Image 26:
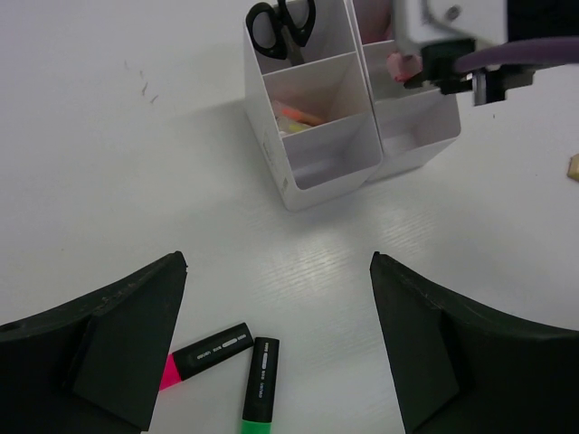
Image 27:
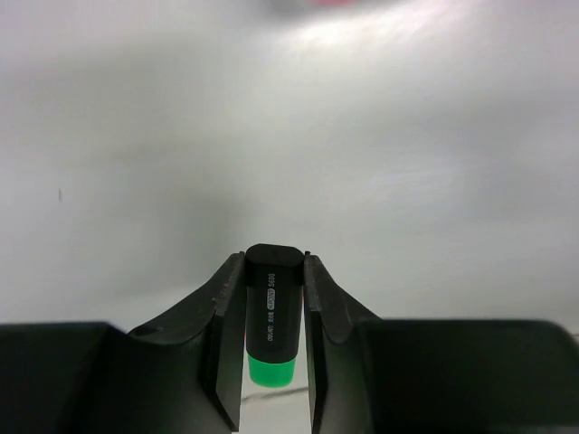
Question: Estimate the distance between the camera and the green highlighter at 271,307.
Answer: 0.133 metres.

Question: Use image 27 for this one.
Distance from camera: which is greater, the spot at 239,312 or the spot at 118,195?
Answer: The spot at 118,195.

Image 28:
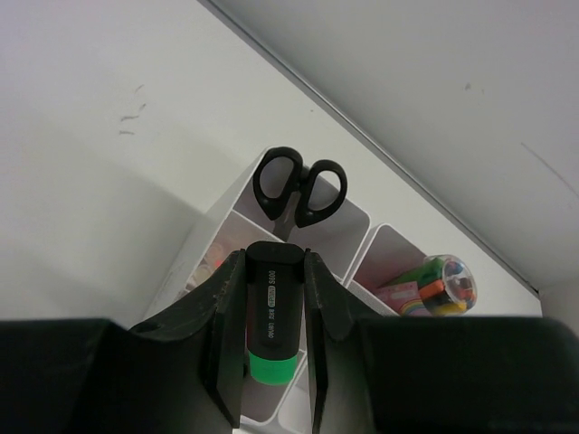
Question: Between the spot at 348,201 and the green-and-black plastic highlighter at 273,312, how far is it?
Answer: 0.134 metres.

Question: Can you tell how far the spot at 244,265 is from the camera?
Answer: 0.131 metres.

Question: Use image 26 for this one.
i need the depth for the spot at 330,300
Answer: 0.370 metres.

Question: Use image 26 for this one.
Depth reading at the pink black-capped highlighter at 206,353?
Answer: 0.329 metres.

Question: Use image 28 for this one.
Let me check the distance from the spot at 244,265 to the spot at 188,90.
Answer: 0.312 metres.

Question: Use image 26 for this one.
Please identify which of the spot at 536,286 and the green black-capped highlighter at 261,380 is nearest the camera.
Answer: The green black-capped highlighter at 261,380.

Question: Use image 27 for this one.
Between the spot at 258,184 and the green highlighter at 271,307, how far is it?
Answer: 0.116 metres.

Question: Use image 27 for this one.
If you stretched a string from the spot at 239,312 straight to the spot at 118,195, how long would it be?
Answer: 0.155 metres.

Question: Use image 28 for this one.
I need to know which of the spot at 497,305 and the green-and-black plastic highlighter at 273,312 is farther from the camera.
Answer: The spot at 497,305.

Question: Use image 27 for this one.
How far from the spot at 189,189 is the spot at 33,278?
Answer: 0.128 metres.

